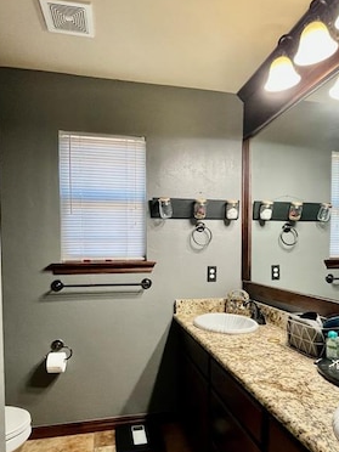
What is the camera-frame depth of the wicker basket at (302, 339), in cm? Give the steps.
Edge pixels: (306, 317), (306, 356)
Actual size across the line of sight ≈ 18.3 cm
Size in the image = 356 − 317 = 39 px
Focal length ≈ 300 px
Depth = focal length × actual size ÷ size in the image = 300 × 18.3 ÷ 39 = 140.8 cm
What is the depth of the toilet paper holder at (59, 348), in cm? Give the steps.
Edge pixels: (50, 343), (73, 353)
Actual size across the line of sight ≈ 17.0 cm
Size in the image = √((73 − 50)² + (353 − 343)²) = 25 px
Depth = focal length × actual size ÷ size in the image = 300 × 17.0 ÷ 25 = 204.0 cm
